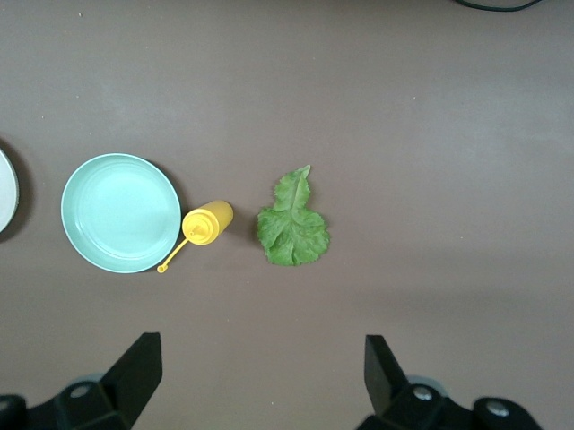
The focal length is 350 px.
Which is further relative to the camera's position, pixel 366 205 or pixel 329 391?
pixel 329 391

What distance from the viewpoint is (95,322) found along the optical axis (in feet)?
2.042

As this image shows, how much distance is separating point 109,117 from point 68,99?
7.3cm

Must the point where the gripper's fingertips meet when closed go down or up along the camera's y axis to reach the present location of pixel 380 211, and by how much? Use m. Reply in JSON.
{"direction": "up", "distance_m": 0.067}

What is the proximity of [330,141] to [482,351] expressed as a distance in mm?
460

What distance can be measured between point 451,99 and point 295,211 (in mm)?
307

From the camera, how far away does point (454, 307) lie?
0.602 m

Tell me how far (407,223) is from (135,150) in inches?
18.49

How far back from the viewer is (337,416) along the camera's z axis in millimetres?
640

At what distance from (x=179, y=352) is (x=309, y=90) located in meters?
0.510

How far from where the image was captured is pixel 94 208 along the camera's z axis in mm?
582

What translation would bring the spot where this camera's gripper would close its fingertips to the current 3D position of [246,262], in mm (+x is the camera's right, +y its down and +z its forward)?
(-64, 20, 436)

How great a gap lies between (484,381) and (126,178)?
72.3cm

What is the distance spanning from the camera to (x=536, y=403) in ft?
2.054

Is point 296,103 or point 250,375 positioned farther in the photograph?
point 250,375

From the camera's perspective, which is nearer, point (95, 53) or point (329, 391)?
point (95, 53)

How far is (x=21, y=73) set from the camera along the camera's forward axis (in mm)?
560

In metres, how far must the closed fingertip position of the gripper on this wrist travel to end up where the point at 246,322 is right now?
0.475

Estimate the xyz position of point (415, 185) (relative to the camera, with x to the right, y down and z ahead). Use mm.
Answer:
(209, -51, 573)

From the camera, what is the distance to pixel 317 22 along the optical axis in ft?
1.763

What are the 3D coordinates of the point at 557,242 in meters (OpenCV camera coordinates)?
(0.453, 0.044, 0.581)

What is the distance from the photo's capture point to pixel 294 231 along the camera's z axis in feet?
1.886

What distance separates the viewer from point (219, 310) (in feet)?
2.013

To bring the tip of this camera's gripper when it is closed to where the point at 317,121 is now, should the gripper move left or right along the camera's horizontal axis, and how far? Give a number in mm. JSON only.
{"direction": "right", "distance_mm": 57}

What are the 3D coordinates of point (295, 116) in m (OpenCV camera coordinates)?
(0.010, -0.161, 0.560)
